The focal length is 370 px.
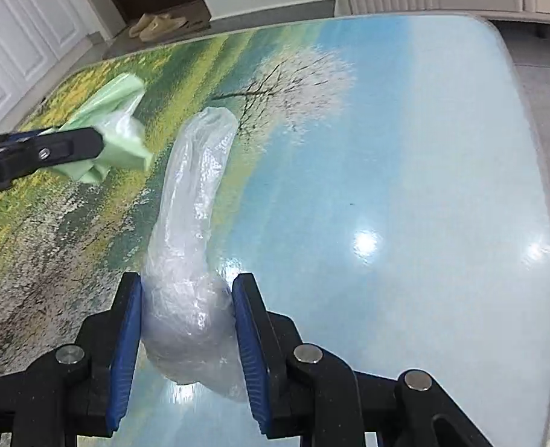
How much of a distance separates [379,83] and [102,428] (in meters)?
0.27

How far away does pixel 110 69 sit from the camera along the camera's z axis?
442 millimetres

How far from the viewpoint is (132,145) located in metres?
0.20

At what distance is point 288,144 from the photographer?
24.7 centimetres

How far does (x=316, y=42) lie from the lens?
1.054 ft

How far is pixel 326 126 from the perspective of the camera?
24.7 centimetres

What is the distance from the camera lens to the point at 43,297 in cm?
22.0

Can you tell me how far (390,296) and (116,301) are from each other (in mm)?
121

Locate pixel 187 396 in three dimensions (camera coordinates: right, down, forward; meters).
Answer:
(-0.037, 0.083, 0.160)

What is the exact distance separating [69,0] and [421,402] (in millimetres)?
2656

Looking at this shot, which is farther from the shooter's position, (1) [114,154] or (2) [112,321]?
(1) [114,154]

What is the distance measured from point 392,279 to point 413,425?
0.11 m

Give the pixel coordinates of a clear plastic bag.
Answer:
(194, 229)

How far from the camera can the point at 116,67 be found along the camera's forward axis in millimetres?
437

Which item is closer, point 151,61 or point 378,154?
point 378,154

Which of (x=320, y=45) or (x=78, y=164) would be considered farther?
(x=320, y=45)

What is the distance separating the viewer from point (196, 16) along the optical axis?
1767 mm

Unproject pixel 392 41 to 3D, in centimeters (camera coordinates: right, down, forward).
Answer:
(11.1, -15.3, 29.0)
